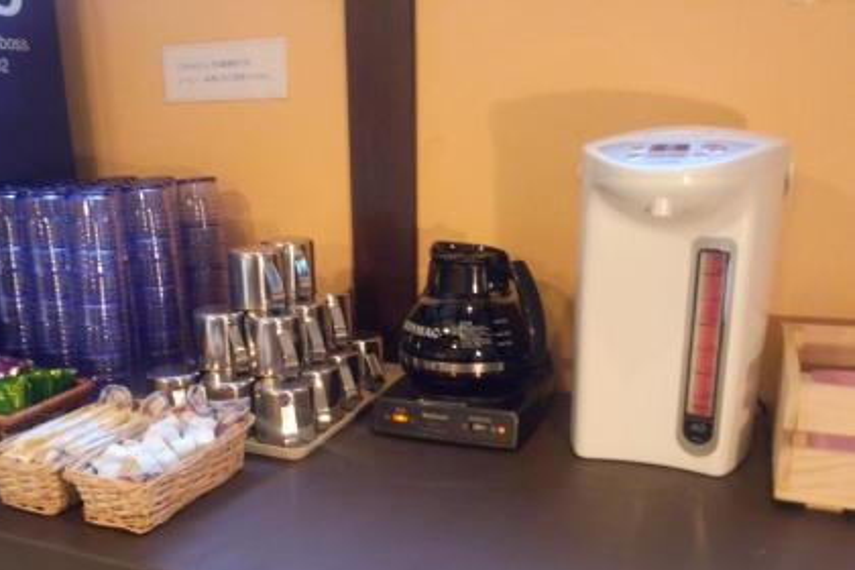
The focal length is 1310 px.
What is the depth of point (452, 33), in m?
1.627
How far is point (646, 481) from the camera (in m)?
1.407
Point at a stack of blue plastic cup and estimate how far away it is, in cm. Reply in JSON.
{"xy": [102, 283], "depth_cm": 168.6}
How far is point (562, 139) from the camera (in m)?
1.596
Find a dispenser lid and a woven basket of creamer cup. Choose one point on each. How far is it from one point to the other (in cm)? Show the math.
Dispenser lid: at (680, 147), depth: about 131.7 cm
Woven basket of creamer cup: at (159, 487), depth: about 134.1 cm
Offset across the image: about 62.9 cm
Depth offset = 134.1 - 131.7 = 2.4 cm
Distance = sqrt(offset across the image^2 + depth offset^2) = sqrt(62.9^2 + 2.4^2) = 62.9 cm
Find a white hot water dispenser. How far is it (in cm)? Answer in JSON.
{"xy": [674, 294], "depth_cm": 135.5}
